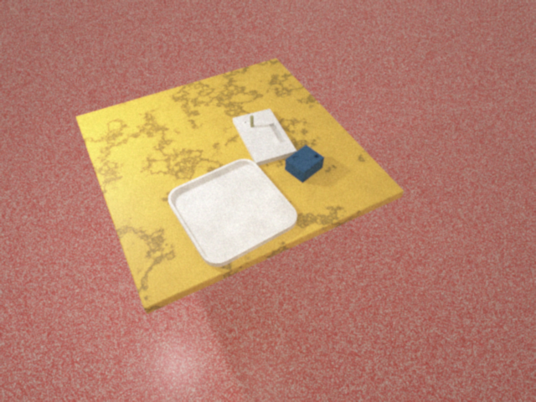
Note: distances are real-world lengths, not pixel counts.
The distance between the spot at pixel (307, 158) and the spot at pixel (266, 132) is 17.5 cm.
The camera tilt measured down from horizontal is 52°.
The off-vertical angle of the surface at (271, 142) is 90°.
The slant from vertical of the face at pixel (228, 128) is 90°.
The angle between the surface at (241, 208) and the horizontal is 0°.
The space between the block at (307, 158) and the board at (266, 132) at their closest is 1.8 cm.
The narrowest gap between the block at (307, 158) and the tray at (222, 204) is 6.4 cm.
